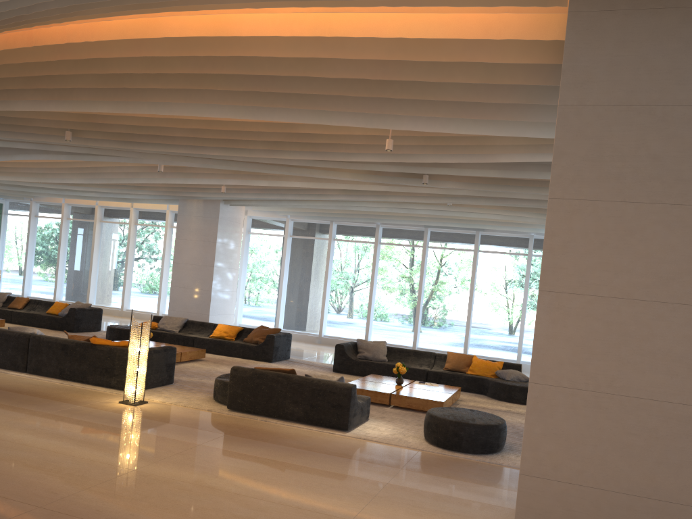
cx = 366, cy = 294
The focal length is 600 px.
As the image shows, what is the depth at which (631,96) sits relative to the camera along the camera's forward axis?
3.89 metres

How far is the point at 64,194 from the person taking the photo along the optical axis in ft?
56.1

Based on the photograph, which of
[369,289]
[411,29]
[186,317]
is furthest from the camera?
[369,289]

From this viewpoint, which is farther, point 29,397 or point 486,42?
point 29,397

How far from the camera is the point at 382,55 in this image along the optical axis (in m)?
5.41

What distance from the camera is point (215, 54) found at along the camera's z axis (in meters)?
5.74

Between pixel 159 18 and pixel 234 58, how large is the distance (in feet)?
2.45

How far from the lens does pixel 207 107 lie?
22.2 ft

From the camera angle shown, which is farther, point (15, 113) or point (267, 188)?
point (267, 188)

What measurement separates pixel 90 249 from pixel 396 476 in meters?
17.3

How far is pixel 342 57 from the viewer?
5477 mm

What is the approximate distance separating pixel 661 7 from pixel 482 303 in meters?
12.3

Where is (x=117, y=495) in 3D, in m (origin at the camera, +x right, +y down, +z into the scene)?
(-1.91, 1.54, 4.59)

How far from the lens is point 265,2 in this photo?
479cm

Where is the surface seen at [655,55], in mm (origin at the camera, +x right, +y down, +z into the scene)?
(1855, -1529, 3845)

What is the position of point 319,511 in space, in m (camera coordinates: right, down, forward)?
(-0.37, 1.70, 4.68)

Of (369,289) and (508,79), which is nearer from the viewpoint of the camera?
(508,79)

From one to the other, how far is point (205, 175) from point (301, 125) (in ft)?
14.7

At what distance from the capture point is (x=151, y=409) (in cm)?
738

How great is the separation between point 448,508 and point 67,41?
578cm

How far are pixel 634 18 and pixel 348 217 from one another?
1283cm

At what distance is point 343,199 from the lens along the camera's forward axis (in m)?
12.3

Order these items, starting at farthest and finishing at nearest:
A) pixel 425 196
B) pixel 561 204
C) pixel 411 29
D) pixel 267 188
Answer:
pixel 267 188 → pixel 425 196 → pixel 411 29 → pixel 561 204
